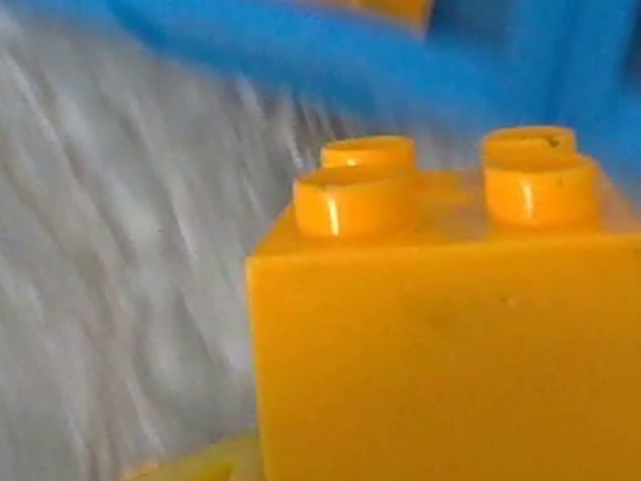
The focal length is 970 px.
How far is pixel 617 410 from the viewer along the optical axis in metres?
0.074

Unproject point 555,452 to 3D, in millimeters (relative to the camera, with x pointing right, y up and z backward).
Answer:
(18, -16, -76)

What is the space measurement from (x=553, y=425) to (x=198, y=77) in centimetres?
23.5

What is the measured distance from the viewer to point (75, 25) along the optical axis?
1.004 feet

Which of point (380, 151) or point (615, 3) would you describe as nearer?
point (380, 151)

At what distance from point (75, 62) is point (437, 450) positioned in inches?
9.92

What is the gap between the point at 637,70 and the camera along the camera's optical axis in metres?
0.258

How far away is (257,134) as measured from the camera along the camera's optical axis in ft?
0.945

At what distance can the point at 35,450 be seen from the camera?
0.286 m

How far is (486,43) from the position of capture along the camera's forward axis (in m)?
0.274

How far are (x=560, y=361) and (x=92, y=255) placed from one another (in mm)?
233

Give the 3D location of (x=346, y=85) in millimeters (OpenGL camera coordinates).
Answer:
(7, 39, -243)

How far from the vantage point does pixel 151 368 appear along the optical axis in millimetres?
283

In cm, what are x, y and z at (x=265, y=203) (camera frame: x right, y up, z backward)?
(-1.5, 1.1, -28.4)

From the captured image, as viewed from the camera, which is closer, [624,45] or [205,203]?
[624,45]

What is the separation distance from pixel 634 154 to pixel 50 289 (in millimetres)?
172

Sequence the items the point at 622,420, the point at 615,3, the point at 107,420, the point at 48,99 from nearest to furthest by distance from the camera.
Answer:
the point at 622,420
the point at 615,3
the point at 107,420
the point at 48,99

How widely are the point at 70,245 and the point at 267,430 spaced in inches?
8.89

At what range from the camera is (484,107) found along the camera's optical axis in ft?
0.711

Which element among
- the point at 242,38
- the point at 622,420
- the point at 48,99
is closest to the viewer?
the point at 622,420

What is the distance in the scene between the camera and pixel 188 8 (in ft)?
0.774

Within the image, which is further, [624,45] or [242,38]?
[242,38]
